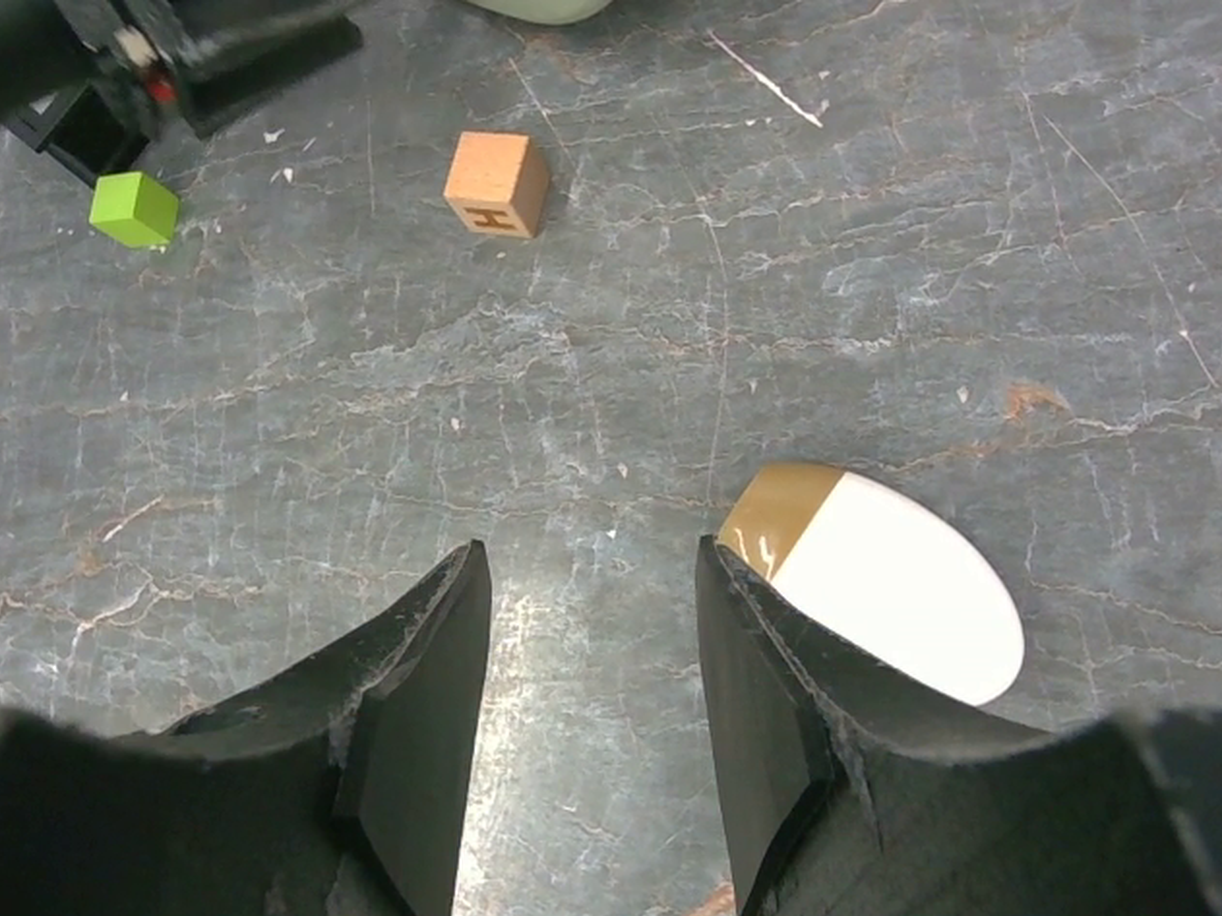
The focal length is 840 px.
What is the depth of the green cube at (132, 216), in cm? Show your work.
True size ≈ 3.4 cm
Edge pixels: (127, 244), (142, 172)
Size in pixels = sqrt((142 - 127)^2 + (244 - 172)^2) = 74 px
Distance from the camera = focal length * true size / size in pixels = 840 * 3.4 / 74 = 38.6 cm
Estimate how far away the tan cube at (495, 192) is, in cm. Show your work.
True size ≈ 4.0 cm
Edge pixels: (486, 233), (509, 134)
Size in pixels = sqrt((509 - 486)^2 + (233 - 134)^2) = 102 px
Distance from the camera = focal length * true size / size in pixels = 840 * 4.0 / 102 = 32.9 cm
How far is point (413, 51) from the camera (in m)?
0.39
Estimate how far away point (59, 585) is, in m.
0.37
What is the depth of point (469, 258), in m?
0.35
